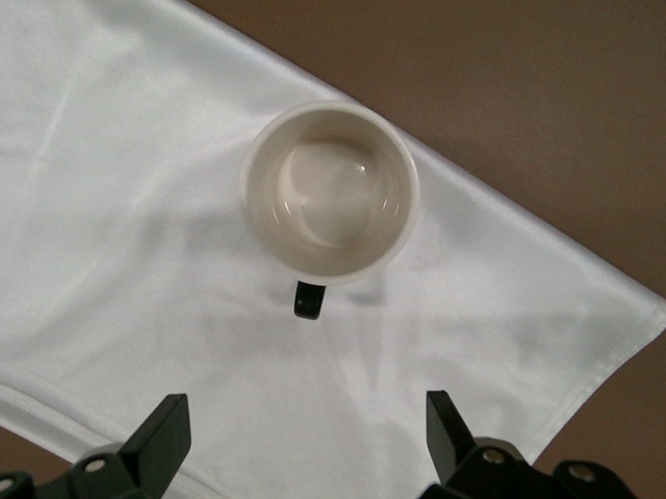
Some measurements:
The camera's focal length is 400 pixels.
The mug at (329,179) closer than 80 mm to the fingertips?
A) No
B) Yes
A) No
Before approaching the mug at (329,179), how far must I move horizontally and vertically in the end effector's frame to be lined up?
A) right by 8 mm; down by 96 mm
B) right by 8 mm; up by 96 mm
B) right by 8 mm; up by 96 mm
